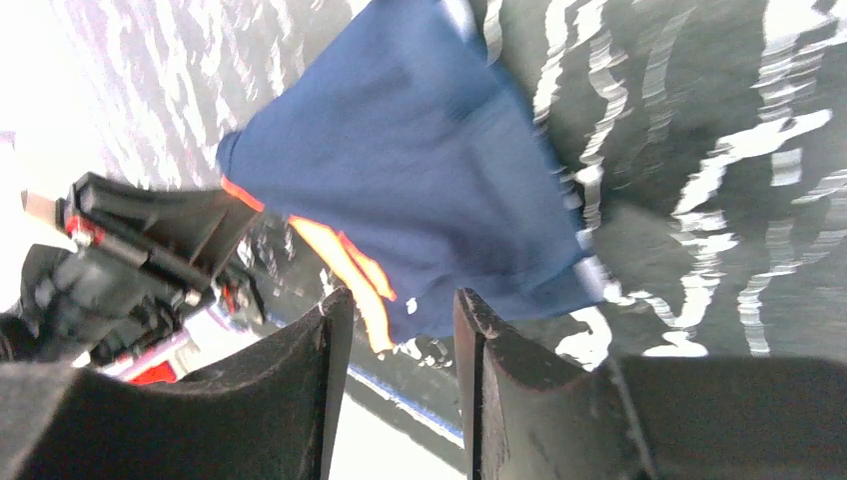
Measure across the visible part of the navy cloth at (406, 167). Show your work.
Real span ~ 17.1 cm
Edges: (313, 65), (543, 316)
Span in pixels = sqrt((543 - 313)**2 + (316 - 65)**2) = 340 px
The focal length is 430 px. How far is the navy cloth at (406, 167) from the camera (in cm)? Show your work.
Distance from the camera = focal length * real span / span in pixels = 430 * 17.1 / 340 = 21.6 cm
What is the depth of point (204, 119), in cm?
36.7
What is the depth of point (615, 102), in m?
0.16
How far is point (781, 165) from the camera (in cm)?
13.7
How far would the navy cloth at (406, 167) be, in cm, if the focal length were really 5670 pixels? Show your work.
Distance from the camera = focal length * real span / span in pixels = 5670 * 17.1 / 340 = 285.2 cm
